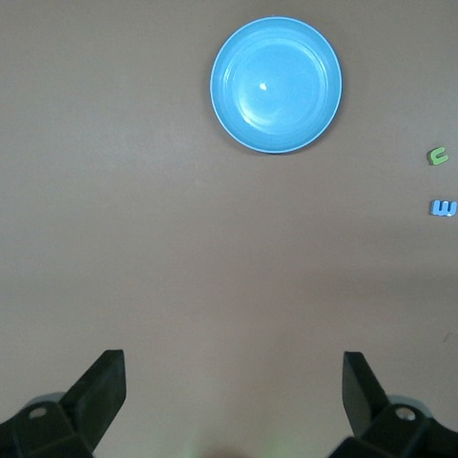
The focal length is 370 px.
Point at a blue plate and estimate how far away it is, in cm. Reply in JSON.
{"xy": [276, 83], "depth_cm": 57.8}
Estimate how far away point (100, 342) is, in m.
0.660
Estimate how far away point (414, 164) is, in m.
0.592
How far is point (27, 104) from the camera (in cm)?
60.3
